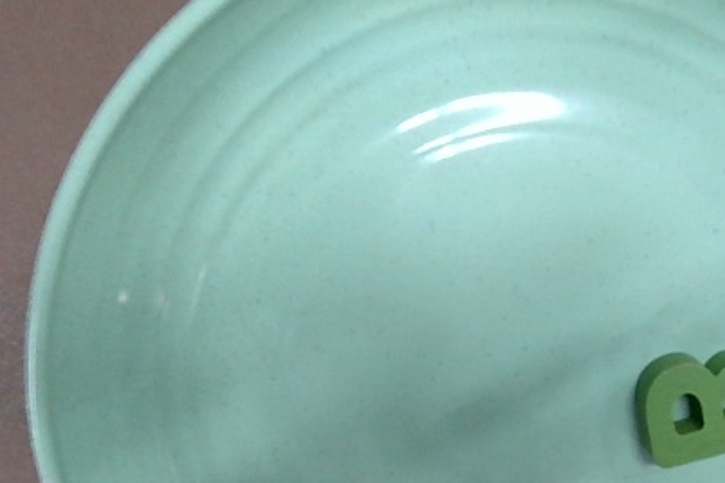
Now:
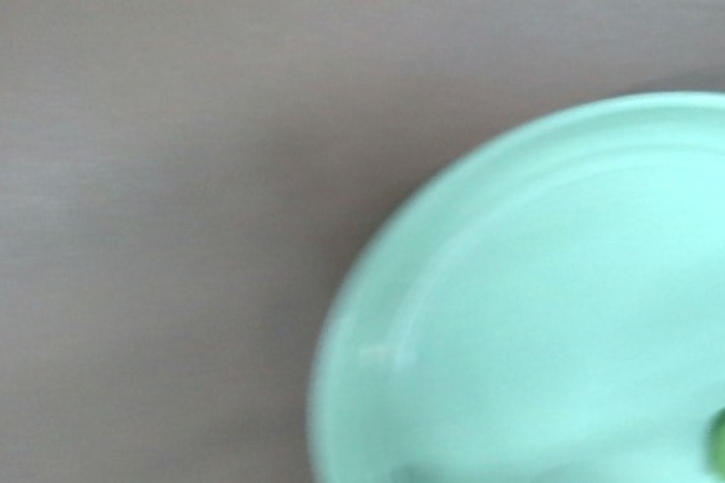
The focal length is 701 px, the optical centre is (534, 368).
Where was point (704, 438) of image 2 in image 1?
[629, 412]
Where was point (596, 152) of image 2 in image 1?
[380, 15]
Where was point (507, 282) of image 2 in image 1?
[306, 235]
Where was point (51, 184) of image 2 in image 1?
out of view
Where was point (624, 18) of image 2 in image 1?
out of view
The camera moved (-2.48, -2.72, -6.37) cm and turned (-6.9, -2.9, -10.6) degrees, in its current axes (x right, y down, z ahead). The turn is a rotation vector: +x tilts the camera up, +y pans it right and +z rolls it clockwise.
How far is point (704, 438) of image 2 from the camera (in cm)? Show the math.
Same point in image 1: (629, 412)
Lens distortion: small
Corrected for the turn = (629, 412) rotated by (6.9, 2.9, 10.6) degrees = (663, 348)
Disparity in y = 348 − 438 = -90 px
Pixels from centre = 348 − 368 = -20 px
Depth = (focal length × move down − pixels from centre × move ahead) / disparity = (701 × (-2.72) − (-20) × (-6.37)) / (-90) = (-1906.72 − 127.4) / (-90) = -2034.12 / (-90) = 22.6 cm
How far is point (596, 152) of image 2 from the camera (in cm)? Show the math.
Same point in image 1: (380, 15)
Lens distortion: small
Corrected for the turn = (380, 15) rotated by (6.9, 2.9, 10.6) degrees = (486, -116)
Disparity in y = -116 − 152 = -268 px
Pixels from centre = -116 − 368 = -484 px
Depth = (focal length × move down − pixels from centre × move ahead) / disparity = (701 × (-2.72) − (-484) × (-6.37)) / (-268) = (-1906.72 − 3083.08) / (-268) = -4989.8 / (-268) = 18.6 cm
